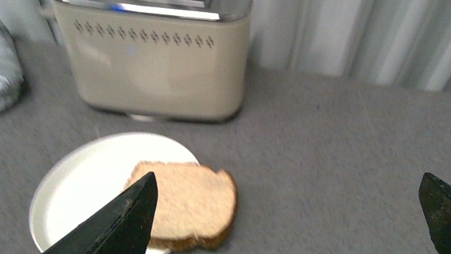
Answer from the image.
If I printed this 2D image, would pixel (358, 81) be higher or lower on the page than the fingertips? Higher
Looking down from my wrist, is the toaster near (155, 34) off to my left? Yes
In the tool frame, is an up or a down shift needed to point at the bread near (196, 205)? down
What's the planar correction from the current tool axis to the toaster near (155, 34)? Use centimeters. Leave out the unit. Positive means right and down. (-13, 4)
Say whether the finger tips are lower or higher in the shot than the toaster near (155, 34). Lower
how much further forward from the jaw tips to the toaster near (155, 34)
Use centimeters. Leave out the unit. 30
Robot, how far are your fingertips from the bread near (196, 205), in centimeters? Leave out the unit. 27
